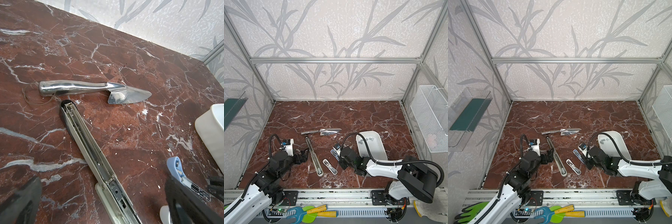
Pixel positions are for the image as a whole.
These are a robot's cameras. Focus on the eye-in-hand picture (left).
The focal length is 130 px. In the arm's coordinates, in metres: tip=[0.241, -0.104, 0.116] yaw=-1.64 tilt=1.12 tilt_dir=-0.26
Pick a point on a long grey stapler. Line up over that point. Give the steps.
Long grey stapler: at (88, 147)
Spot straight below the gripper: (72, 195)
Gap right in the picture ≈ 0.013 m
Gap up in the picture ≈ 0.058 m
Picture right, in the arm's axes = (cos(yaw), sin(yaw)) = (cos(-1.64), sin(-1.64)) = (-0.069, -0.998)
Picture up, in the arm's axes = (-sin(yaw), cos(yaw)) = (0.998, -0.069)
Move = gap right × picture right + gap up × picture up = 0.013 × (-0.069, -0.998) + 0.058 × (0.998, -0.069) = (0.057, -0.017) m
New position = tip + move = (0.241, -0.104) + (0.057, -0.017) = (0.298, -0.121) m
Distance to move = √(0.057² + (-0.017)²) = 0.059 m
Already lined up (within 0.02 m)? 0.059 ≥ 0.02, so no
